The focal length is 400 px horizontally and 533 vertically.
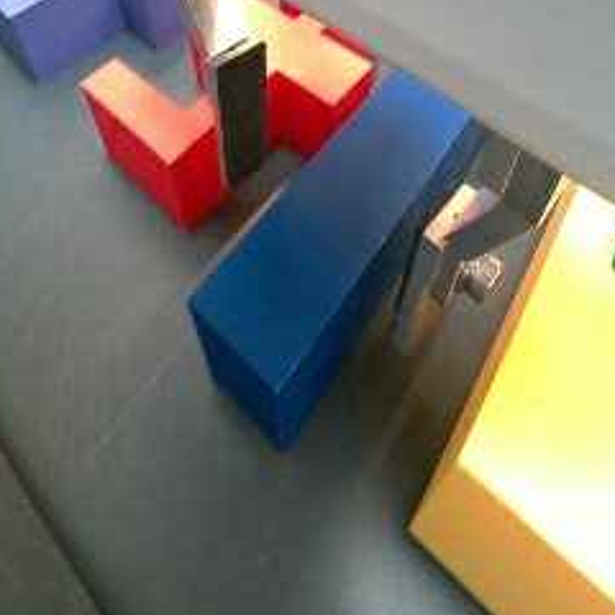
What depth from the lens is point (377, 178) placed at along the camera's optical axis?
0.468 ft

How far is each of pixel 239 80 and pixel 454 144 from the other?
82 millimetres

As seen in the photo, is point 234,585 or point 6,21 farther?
point 6,21

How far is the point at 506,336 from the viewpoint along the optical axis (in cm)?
11.4

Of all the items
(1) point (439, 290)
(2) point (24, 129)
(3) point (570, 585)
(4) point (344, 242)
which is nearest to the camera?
(3) point (570, 585)

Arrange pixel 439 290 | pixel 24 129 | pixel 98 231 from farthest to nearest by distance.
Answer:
pixel 24 129 → pixel 98 231 → pixel 439 290

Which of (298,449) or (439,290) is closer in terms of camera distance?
(439,290)

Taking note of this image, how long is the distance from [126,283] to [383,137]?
114 millimetres

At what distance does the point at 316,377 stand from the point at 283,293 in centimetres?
2.5

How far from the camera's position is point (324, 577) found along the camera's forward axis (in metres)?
0.121

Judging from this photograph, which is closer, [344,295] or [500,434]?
[500,434]

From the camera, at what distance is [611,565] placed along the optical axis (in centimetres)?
7.4

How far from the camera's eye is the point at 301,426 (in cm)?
14.0

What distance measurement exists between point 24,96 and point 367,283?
22.5cm

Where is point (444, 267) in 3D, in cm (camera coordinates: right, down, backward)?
(3.5, -0.8, -10.4)

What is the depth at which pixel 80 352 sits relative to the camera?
15.4cm

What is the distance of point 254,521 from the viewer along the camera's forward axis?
0.419 feet

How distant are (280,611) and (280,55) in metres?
0.172

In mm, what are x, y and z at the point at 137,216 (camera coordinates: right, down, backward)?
(-80, -32, -186)

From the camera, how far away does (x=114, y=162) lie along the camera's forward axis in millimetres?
202

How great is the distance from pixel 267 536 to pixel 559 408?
0.086 m

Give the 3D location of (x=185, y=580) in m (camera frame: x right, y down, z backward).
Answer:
(-0.037, 0.063, -0.120)

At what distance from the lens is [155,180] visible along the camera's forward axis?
0.177 m
